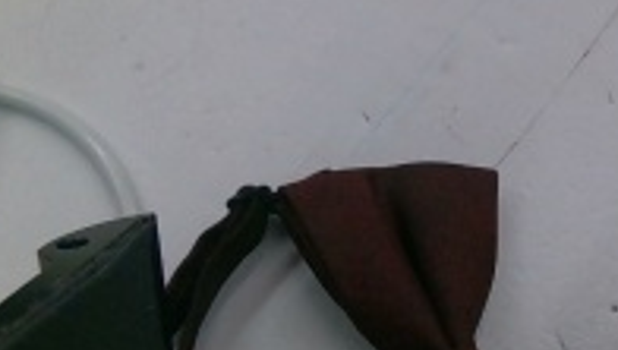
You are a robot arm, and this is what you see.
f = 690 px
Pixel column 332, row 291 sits 15.9 centimetres from the camera.
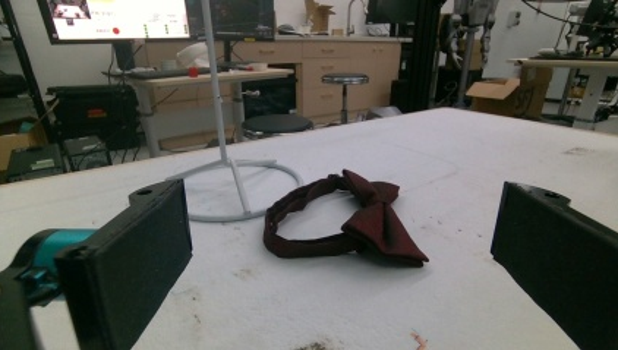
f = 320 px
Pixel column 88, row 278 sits 5.2 centimetres from the camera.
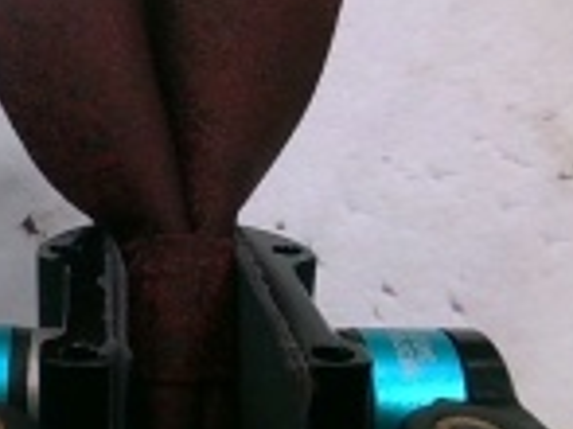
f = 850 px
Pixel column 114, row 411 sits 7.4 centimetres from the camera.
